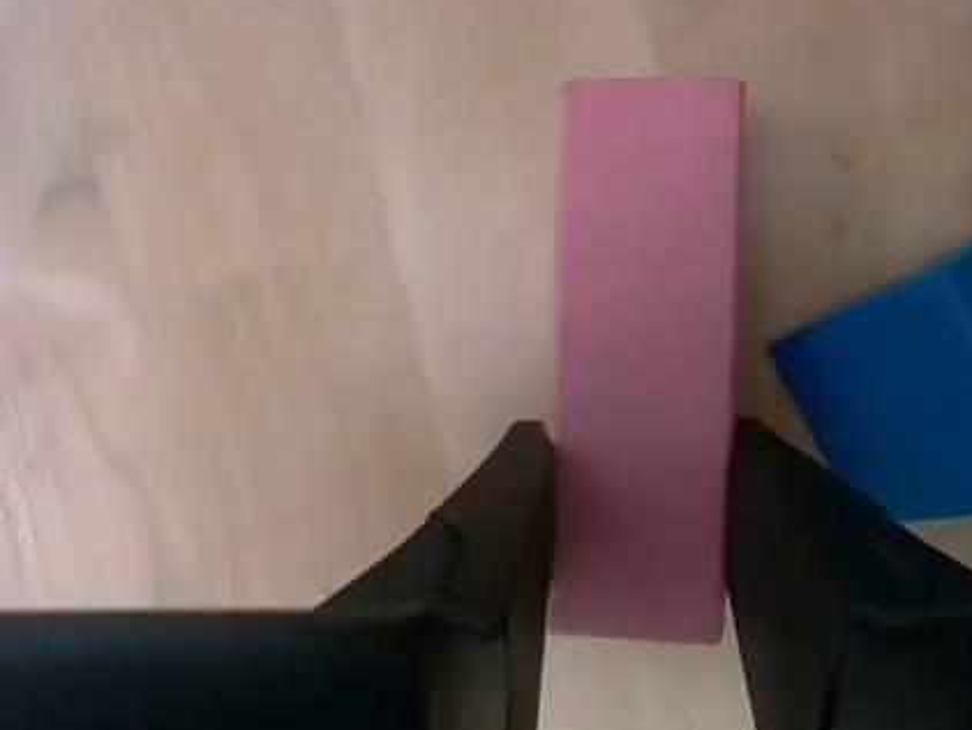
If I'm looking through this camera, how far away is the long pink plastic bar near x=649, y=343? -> 90 mm
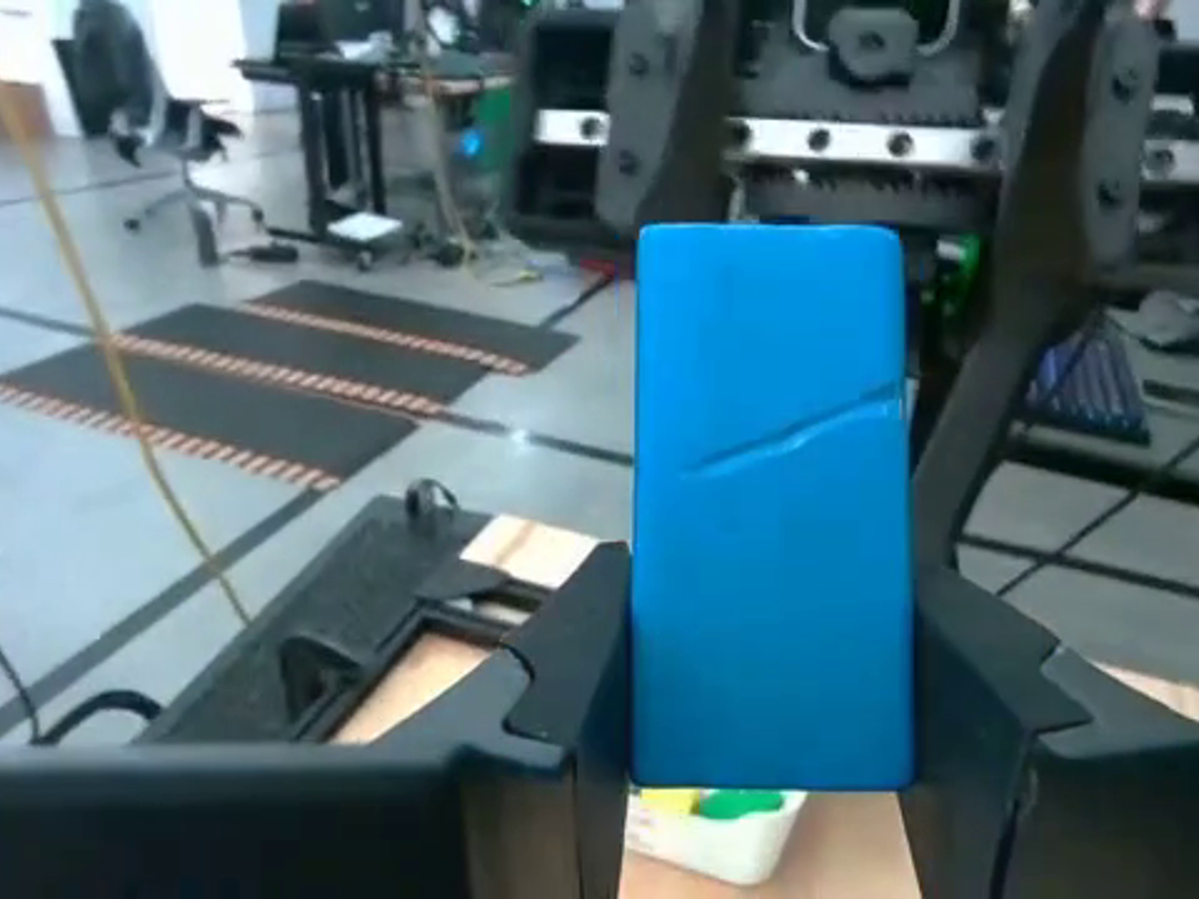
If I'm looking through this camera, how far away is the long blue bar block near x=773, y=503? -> 87 mm
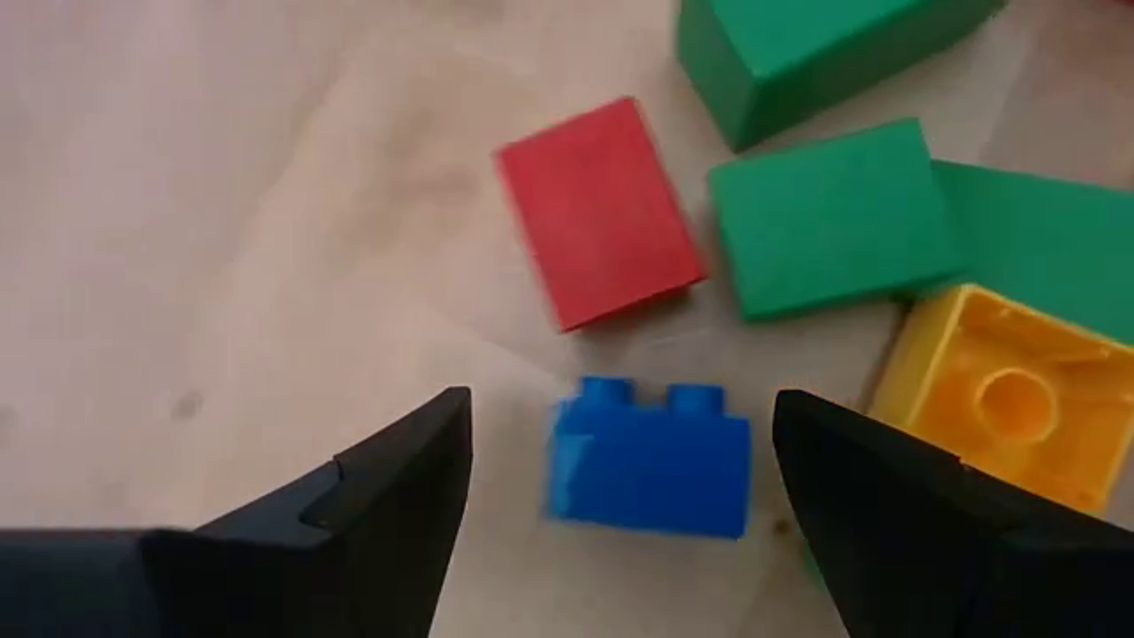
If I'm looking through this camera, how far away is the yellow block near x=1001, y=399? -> 96 mm
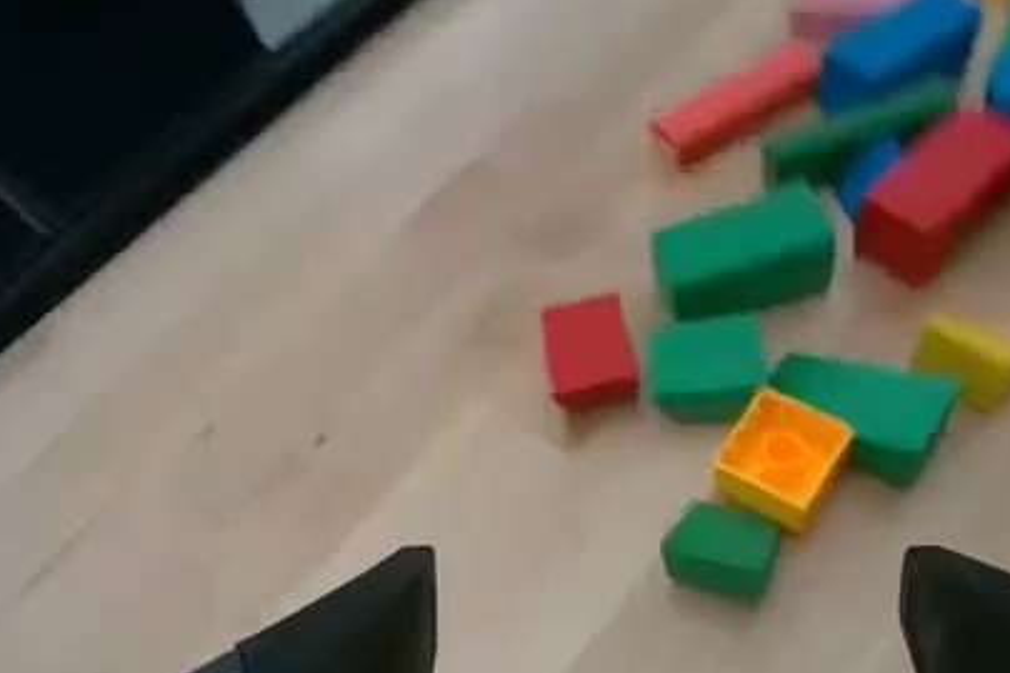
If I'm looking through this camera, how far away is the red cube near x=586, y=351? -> 283 mm
